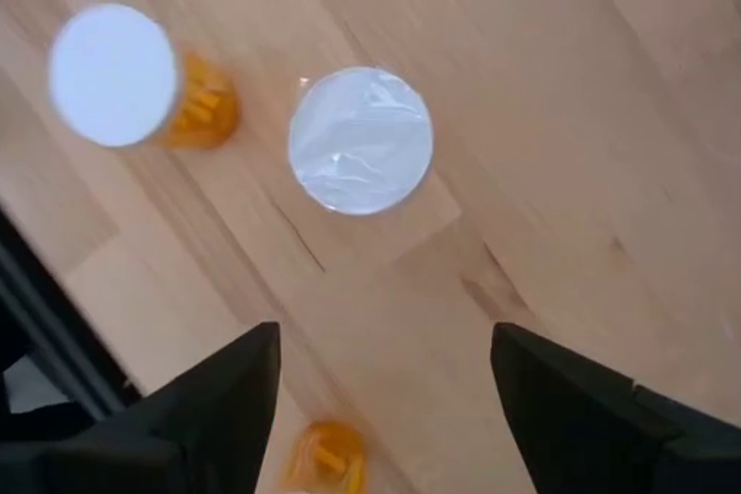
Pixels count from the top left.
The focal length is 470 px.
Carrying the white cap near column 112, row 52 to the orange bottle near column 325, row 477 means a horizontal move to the right in the frame.
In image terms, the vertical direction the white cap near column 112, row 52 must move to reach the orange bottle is down.
